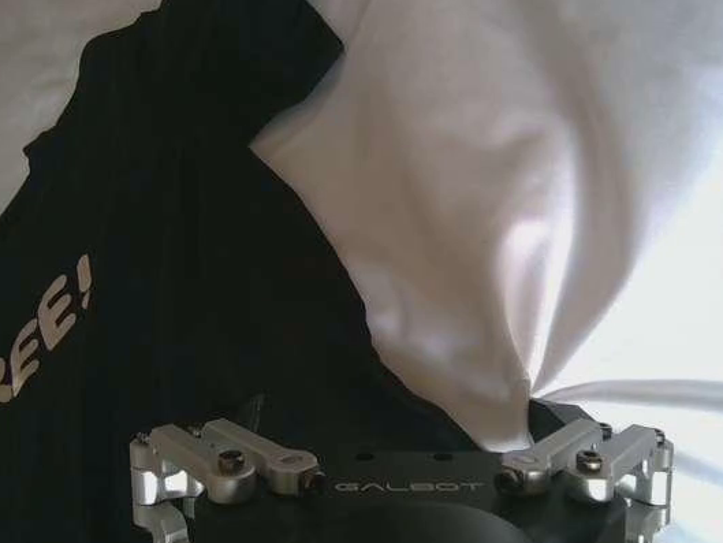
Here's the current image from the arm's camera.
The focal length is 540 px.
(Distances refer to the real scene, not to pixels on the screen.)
Q: How far off is the spot at (339,110) from the spot at (181,122)? A rough figure will do.
A: ~123 mm
Q: So how far away from us is the spot at (305,119) in this picture? A rough figure will do.
A: ~309 mm
Q: What depth would a depth sensor at the camera report for the spot at (659,260)? A rough figure will do.
A: ~196 mm
Q: How far away from the viewer does the spot at (324,285) sit? A rough figure will do.
A: ~260 mm
Q: What's the z-distance of the spot at (645,182) from the camera? A rough figure will do.
A: ~202 mm
Q: Could you estimate how far the spot at (339,110) is from the camera? A rough figure will do.
A: ~296 mm
Q: Tell me which of the spot at (129,421) and the spot at (181,122) sits nearer to the lens.
A: The spot at (129,421)
